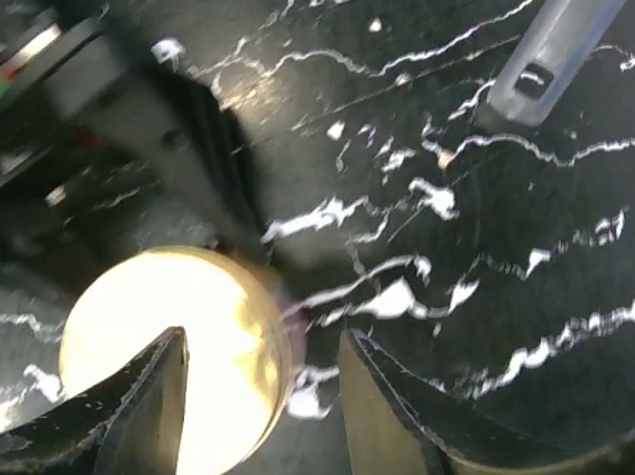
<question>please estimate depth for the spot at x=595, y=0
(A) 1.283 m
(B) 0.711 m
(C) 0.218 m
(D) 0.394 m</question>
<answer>(C) 0.218 m</answer>
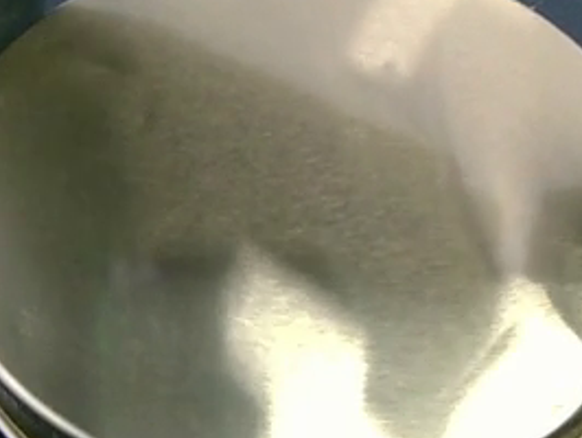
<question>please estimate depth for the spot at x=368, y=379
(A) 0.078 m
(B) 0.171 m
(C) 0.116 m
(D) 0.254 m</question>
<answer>(A) 0.078 m</answer>
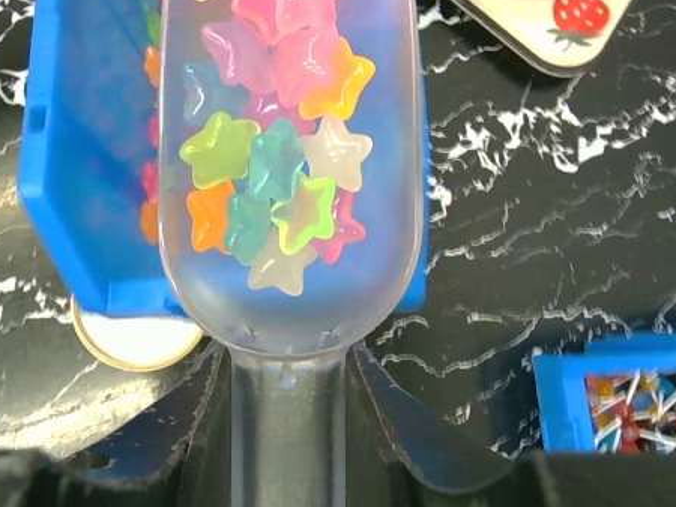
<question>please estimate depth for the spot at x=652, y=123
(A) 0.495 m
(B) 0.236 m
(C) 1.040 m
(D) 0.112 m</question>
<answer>(A) 0.495 m</answer>
